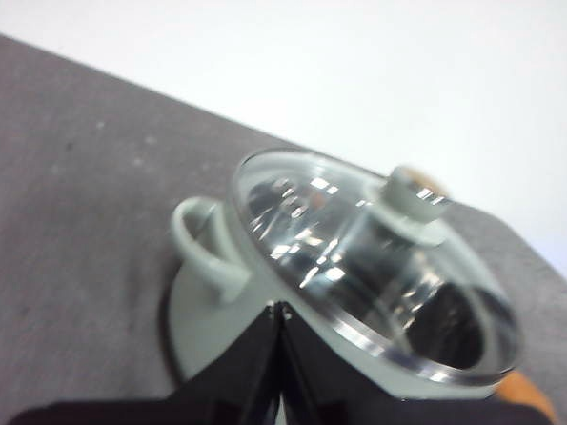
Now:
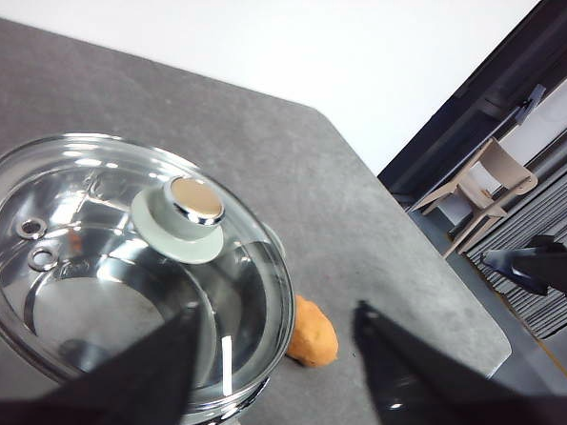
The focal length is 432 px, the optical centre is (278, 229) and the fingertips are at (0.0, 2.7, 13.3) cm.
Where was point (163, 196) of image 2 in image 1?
[394, 178]
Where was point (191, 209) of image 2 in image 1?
[422, 188]
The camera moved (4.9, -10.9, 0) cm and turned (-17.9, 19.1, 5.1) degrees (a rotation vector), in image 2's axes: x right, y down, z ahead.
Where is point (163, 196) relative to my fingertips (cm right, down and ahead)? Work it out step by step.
Match in image 1: (394, 178)
Lens distortion: small
Without the rotation = (394, 178) rotated by (17.9, -19.1, -5.1) degrees = (238, 30)
Parallax in y = 30 − 196 = -166 px
Pixels from centre = 30 − 229 = -199 px
Depth = (focal length × move down − pixels from centre × move ahead) / parallax = (432 × (-10.9) − (-199) × 0) / (-166) = (-4708.8 − 0) / (-166) = -4708.8 / (-166) = 28.4 cm
Right of the camera = (x − centre x) × depth / focal length = (163 − 278) × 28.4 / 432 = -7.6 cm
Down from the camera = (y − centre y) × depth / focal length = (196 − 229) × 28.4 / 432 = -2.2 cm
From the fingertips = (right, down, depth) − fingertips = (-7.6, -2.2, 28.4) − (0.0, 2.7, 13.3) = (-7.6, -4.9, 15.1) cm
Would the fingertips close on that exact spot? no
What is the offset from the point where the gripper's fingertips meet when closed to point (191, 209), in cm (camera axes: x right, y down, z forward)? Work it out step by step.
Match in image 1: (422, 188)
Lens distortion: small
Without the rotation = (422, 188) rotated by (17.9, -19.1, -5.1) degrees = (267, 41)
Parallax in y = 41 − 209 = -168 px
Pixels from centre = 41 − 229 = -188 px
Depth = (focal length × move down − pixels from centre × move ahead) / parallax = (432 × (-10.9) − (-188) × 0) / (-168) = (-4708.8 − 0) / (-168) = -4708.8 / (-168) = 28.0 cm
Right of the camera = (x − centre x) × depth / focal length = (191 − 278) × 28.0 / 432 = -5.6 cm
Down from the camera = (y − centre y) × depth / focal length = (209 − 229) × 28.0 / 432 = -1.3 cm
From the fingertips = (right, down, depth) − fingertips = (-5.6, -1.3, 28.0) − (0.0, 2.7, 13.3) = (-5.6, -4.0, 14.7) cm
Would the fingertips close on that exact spot? no
